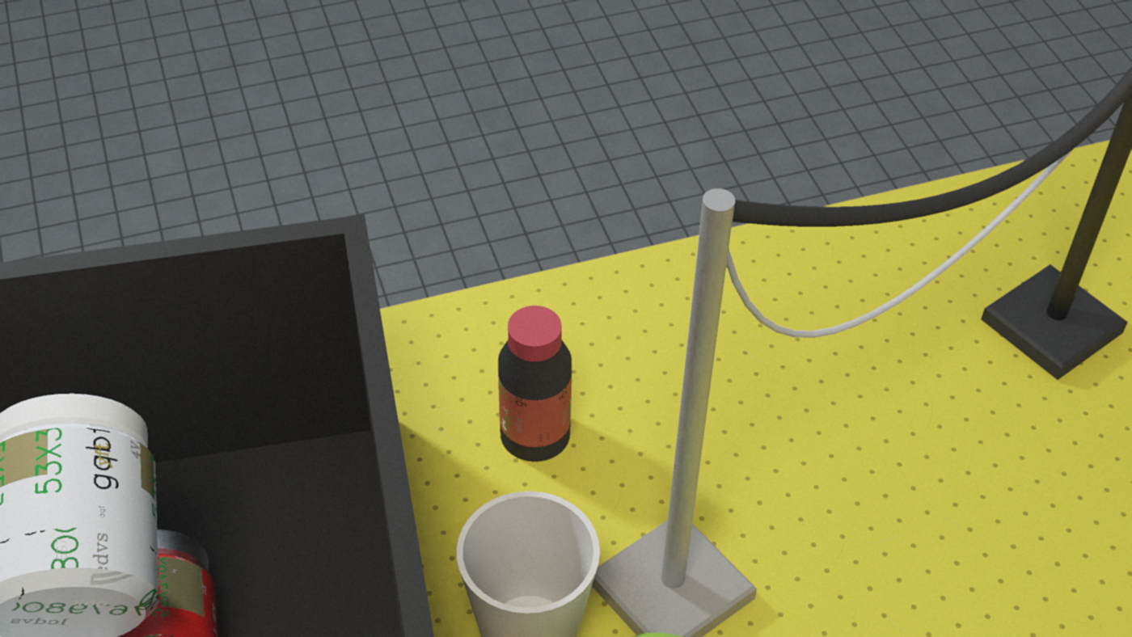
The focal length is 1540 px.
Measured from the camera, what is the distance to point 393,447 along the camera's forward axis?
700mm

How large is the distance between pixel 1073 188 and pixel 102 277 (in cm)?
65.7

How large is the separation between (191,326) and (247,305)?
0.107 ft

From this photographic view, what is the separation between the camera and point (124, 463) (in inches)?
27.17

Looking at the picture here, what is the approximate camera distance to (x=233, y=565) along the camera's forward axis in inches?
33.55

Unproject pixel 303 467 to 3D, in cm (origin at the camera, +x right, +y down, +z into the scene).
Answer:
(-15.3, 8.7, 89.7)

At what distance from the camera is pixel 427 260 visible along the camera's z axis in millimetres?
2125

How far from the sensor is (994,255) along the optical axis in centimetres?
102.1

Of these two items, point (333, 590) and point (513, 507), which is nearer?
point (513, 507)

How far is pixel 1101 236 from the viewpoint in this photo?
1034 mm

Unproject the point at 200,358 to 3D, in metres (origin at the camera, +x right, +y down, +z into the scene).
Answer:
(-0.200, 0.022, 0.839)

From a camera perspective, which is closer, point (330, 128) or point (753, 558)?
point (753, 558)

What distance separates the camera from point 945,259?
3.342 feet

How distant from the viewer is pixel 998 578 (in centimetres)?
85.6

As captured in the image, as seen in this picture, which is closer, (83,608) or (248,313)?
(83,608)

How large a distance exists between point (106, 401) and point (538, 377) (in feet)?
0.802

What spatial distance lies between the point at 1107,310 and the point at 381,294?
1.261m
